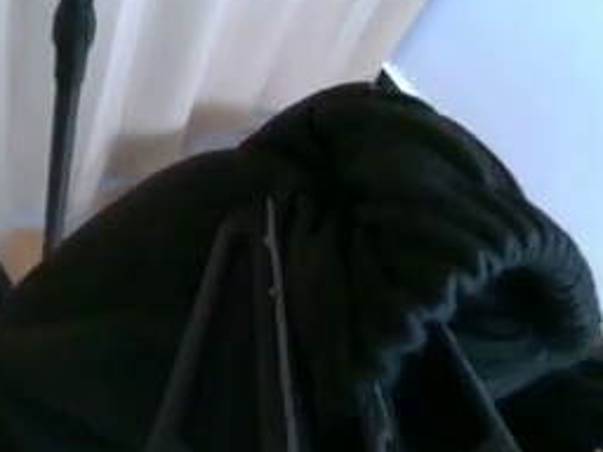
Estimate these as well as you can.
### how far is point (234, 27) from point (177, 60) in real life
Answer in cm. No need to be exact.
The distance is about 11 cm.

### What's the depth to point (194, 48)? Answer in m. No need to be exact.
1.17 m.

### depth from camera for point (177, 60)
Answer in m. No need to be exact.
Roughly 1.18 m.

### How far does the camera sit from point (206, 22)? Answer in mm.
I'd estimate 1118 mm.

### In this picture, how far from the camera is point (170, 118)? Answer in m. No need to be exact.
The depth is 1.31 m.

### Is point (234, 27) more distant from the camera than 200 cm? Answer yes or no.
No.

